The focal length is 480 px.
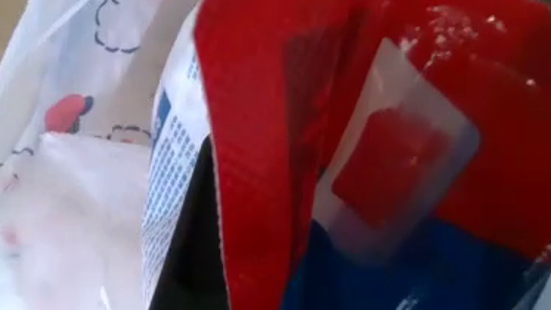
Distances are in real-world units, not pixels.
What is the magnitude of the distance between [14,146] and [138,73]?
0.08 meters

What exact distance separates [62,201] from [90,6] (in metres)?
0.10

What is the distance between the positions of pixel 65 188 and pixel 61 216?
0.01 metres

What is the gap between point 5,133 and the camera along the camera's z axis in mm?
219

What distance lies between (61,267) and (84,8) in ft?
0.42

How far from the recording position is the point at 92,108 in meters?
0.25

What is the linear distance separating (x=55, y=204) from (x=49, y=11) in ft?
0.32

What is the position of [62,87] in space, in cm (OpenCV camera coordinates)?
(-10.7, -3.4, 23.0)

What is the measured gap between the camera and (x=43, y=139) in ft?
0.78

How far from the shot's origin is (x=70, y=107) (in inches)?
9.42

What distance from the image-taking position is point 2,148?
22.3 cm

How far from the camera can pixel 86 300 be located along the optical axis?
22.0 centimetres

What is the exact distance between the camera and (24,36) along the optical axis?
0.674ft

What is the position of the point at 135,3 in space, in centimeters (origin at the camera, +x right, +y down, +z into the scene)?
(-7.1, -7.6, 23.5)

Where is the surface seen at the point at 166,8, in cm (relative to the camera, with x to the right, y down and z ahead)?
(-5.8, -7.8, 24.8)

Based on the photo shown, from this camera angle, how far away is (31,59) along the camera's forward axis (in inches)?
8.27

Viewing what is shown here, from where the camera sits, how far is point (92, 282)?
224 millimetres
